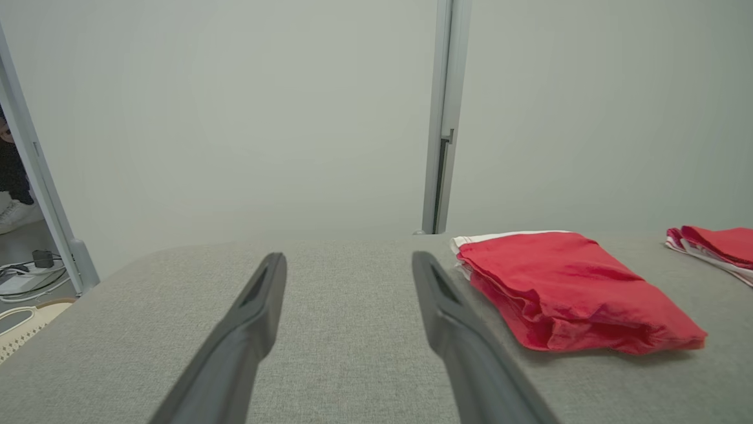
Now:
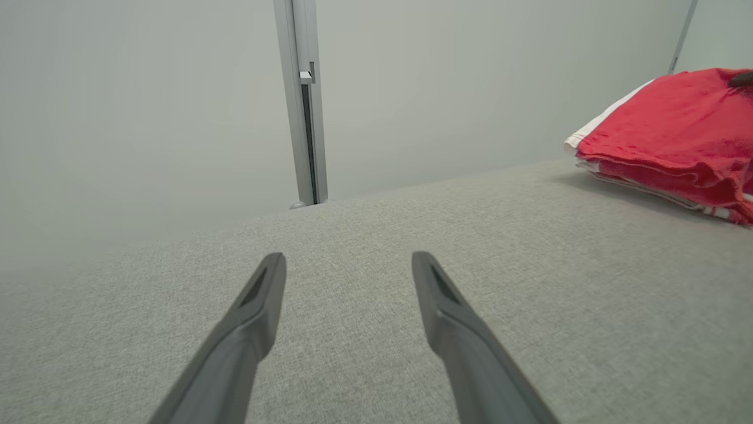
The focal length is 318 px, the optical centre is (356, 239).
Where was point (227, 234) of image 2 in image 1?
[385, 242]
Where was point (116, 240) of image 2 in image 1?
[291, 236]
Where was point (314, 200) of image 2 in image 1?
[433, 232]
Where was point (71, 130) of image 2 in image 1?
[286, 162]
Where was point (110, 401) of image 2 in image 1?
[343, 302]
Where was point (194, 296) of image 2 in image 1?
[373, 270]
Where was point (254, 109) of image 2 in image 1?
[402, 160]
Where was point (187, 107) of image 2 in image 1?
[358, 155]
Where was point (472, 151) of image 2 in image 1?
[585, 212]
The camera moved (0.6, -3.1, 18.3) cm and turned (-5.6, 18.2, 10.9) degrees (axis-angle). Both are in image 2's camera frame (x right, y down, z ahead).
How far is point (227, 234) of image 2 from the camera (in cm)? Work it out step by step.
Same point in image 1: (385, 242)
Lens distortion: small
With the camera's turn undone = (385, 242) rotated by (5.6, -18.2, -10.9) degrees = (280, 215)
Disparity in x = 280 − 227 = 53 px
Pixels from centre = 280 − 356 = -76 px
Depth = (focal length × move right − pixels from centre × move ahead) ÷ disparity = (318 × 0.6 − (-76) × 18.3) ÷ 53 = (190.8 − (-1390.8)) ÷ 53 = 1581.6 ÷ 53 = 29.8 cm
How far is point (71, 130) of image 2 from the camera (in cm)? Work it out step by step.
Same point in image 1: (286, 162)
Lens distortion: too large to triangulate
Estimated depth ≈ 48.2 cm
